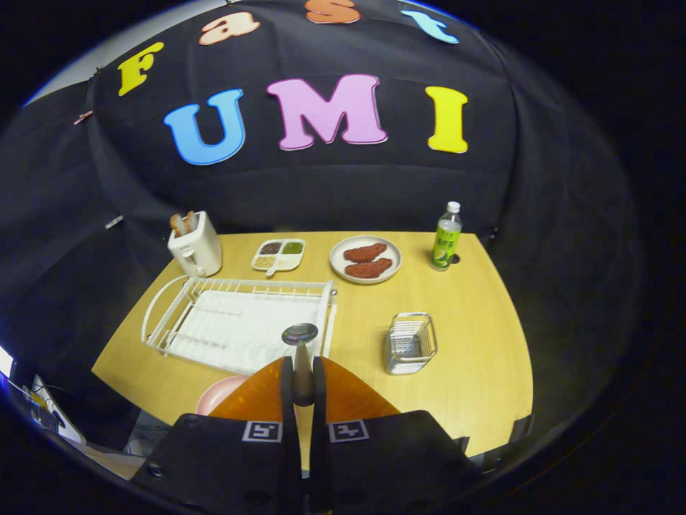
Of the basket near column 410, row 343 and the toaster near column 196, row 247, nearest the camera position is the basket.
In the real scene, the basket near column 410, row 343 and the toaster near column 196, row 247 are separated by 597 millimeters, point to point.
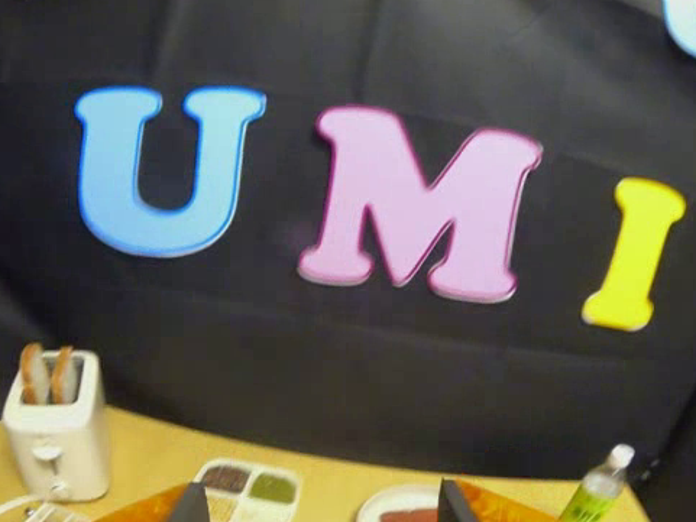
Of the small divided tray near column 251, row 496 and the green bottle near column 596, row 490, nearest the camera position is the green bottle.
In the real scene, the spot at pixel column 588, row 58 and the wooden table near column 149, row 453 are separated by 1038 millimeters, point to point.
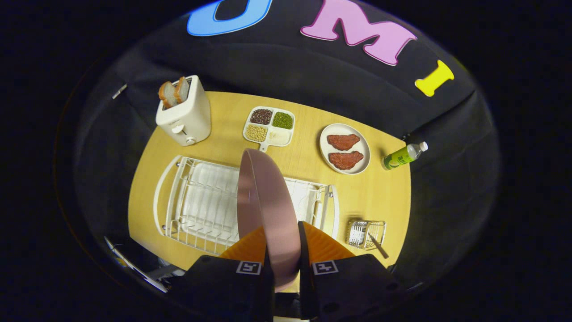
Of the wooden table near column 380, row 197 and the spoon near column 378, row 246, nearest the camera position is the spoon.
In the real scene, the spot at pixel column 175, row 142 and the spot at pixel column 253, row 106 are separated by 309 millimeters, point to point.
